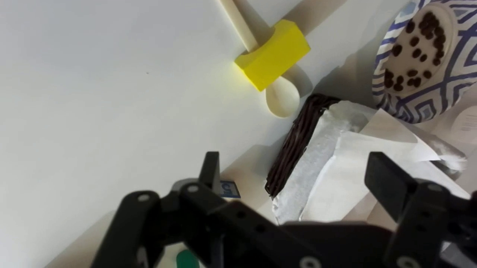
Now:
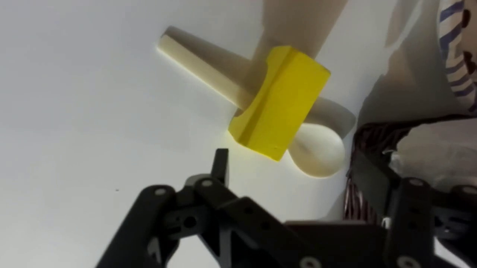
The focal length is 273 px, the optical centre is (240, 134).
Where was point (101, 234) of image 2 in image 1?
[124, 100]
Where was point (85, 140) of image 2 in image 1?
[141, 30]
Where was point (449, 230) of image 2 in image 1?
on the gripper
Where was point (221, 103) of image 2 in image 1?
[237, 42]
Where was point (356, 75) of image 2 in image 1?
[323, 59]
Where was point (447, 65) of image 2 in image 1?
[374, 73]
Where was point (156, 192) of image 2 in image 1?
on the gripper
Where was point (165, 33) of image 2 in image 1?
out of view
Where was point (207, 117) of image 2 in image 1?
[224, 47]
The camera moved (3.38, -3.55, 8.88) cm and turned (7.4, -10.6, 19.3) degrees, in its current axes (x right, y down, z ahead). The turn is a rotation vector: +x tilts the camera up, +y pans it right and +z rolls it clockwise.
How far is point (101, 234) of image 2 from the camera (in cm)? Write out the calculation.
Match in image 1: (124, 100)
Lens distortion: small
With the camera's turn undone = (124, 100) rotated by (-7.4, 10.6, -19.3) degrees = (180, 166)
Disparity in x = 180 - 101 = 79 px
Pixels from centre = 180 - 240 = -60 px
Depth = (focal length * move right - pixels from centre * move ahead) / disparity = (273 * 3.38 - (-60) * 8.88) / 79 = (922.74 - (-532.8)) / 79 = 1455.54 / 79 = 18.4 cm
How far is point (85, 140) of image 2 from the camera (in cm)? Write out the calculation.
Match in image 1: (141, 30)
Lens distortion: small
With the camera's turn undone = (141, 30) rotated by (-7.4, 10.6, -19.3) degrees = (176, 99)
Disparity in x = 176 - 85 = 91 px
Pixels from centre = 176 - 240 = -64 px
Depth = (focal length * move right - pixels from centre * move ahead) / disparity = (273 * 3.38 - (-64) * 8.88) / 91 = (922.74 - (-568.32)) / 91 = 1491.06 / 91 = 16.4 cm
